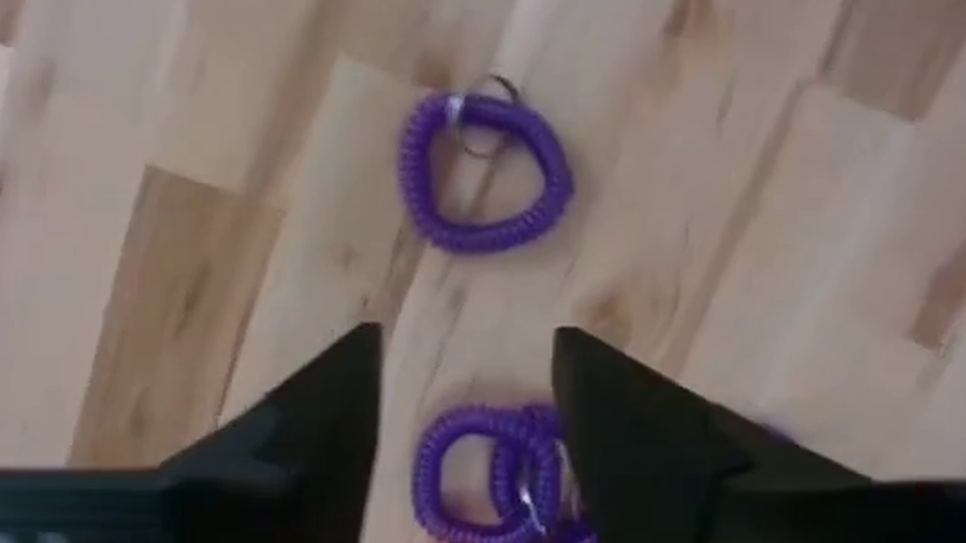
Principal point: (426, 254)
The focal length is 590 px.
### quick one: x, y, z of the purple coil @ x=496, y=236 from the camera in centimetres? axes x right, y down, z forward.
(2.1, -0.5, 17.8)

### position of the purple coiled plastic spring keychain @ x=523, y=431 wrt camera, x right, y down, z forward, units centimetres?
(3.1, 5.5, 18.4)

